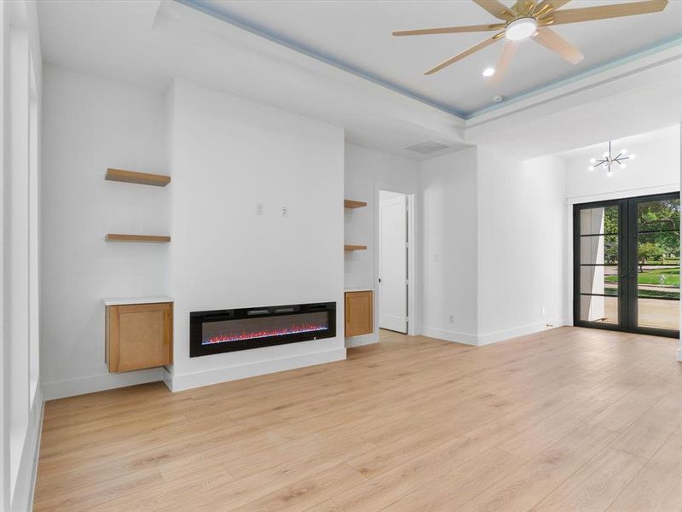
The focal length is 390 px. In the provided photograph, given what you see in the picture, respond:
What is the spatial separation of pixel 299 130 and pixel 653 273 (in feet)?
20.0

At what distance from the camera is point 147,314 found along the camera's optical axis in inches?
134

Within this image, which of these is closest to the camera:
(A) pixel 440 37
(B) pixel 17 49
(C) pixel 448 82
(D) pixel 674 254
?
(B) pixel 17 49

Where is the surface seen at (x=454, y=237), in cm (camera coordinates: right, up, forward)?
(171, 28, 579)

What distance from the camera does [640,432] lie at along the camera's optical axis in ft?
8.74

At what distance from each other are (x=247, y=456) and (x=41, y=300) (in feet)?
7.66

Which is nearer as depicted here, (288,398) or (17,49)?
(17,49)

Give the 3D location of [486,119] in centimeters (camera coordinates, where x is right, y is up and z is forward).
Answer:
(191, 179, 505)

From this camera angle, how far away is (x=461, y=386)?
3.66 m

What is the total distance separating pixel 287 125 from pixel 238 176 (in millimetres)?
876

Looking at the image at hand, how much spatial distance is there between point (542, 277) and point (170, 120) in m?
6.22

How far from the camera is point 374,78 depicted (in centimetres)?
429

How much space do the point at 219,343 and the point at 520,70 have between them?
13.8 feet

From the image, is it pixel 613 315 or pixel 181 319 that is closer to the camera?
pixel 181 319

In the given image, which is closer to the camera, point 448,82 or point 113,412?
point 113,412

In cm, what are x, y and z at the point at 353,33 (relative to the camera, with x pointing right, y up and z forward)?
(11, 197, 342)

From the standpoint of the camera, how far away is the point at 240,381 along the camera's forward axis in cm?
381

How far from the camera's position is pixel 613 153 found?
6.54 m

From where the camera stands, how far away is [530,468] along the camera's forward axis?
219 cm

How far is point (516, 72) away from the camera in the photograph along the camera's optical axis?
13.6 ft

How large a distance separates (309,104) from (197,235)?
1819mm

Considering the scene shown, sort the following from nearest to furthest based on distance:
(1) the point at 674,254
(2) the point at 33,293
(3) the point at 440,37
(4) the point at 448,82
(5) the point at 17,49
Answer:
(5) the point at 17,49 < (2) the point at 33,293 < (3) the point at 440,37 < (4) the point at 448,82 < (1) the point at 674,254

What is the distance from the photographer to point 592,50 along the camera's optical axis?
3.71m
